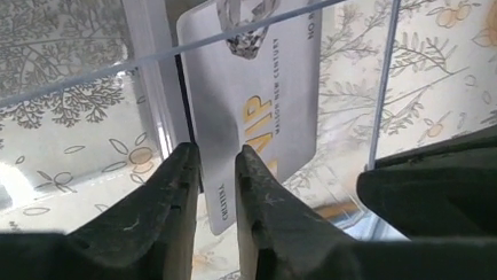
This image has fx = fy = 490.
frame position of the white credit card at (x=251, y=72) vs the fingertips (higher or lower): Higher.
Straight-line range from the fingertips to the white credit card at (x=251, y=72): 26 mm.
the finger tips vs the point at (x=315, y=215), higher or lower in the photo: Higher.
